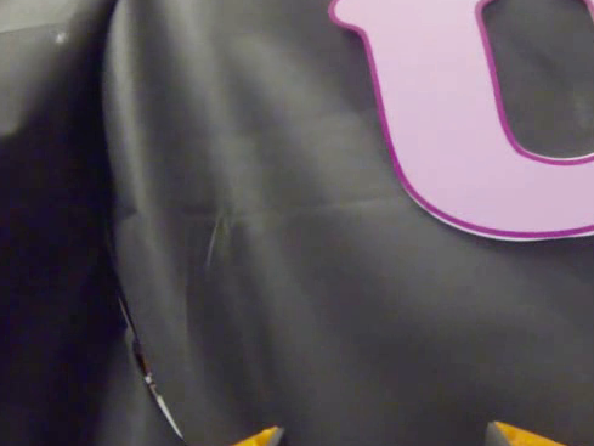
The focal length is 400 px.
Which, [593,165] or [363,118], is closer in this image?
[593,165]

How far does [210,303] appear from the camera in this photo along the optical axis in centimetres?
34.5

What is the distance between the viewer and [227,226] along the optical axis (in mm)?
356

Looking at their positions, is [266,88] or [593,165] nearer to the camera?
[593,165]

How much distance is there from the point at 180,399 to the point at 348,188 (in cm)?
27.4

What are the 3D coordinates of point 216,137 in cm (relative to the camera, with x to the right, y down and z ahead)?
(-7.5, -8.9, 35.2)

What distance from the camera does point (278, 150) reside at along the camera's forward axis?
0.353 metres

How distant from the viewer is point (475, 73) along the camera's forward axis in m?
0.283

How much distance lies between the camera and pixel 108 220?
0.323m

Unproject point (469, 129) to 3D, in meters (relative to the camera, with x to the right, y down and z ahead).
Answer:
(0.135, -0.091, 0.295)

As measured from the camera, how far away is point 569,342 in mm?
270

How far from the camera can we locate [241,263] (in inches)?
14.09

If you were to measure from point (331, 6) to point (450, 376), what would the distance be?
1.324 feet

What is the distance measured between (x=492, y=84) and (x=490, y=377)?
0.958ft

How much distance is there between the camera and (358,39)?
1.048 feet

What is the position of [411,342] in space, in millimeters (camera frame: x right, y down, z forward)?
(98, 119, 323)

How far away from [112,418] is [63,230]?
185mm

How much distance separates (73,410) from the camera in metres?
0.252

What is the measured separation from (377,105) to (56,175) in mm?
269

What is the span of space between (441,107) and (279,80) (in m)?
0.146
